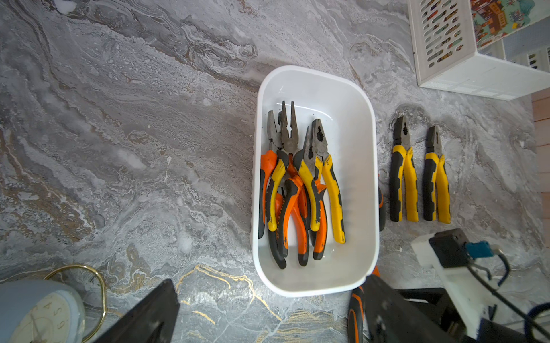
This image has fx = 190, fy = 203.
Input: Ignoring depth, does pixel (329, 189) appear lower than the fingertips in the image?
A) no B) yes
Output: A
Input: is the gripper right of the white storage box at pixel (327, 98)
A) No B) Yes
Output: A
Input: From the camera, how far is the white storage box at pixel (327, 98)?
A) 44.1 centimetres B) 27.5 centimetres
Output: B
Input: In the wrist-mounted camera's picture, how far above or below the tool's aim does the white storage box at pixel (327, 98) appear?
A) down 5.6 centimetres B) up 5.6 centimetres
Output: B
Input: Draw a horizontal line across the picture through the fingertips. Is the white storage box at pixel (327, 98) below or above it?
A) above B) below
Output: A
